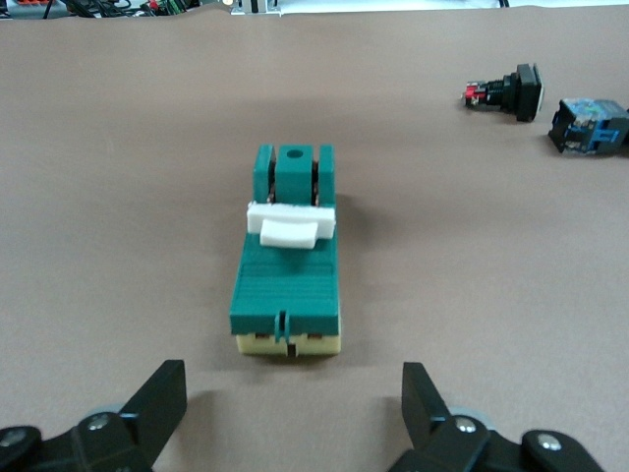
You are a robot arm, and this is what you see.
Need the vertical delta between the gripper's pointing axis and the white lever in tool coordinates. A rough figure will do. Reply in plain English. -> In the wrist view, the vertical jog that puts the tool tip in line with the white lever is 69mm up.
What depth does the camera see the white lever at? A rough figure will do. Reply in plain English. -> Looking through the camera, the white lever is about 166mm away.
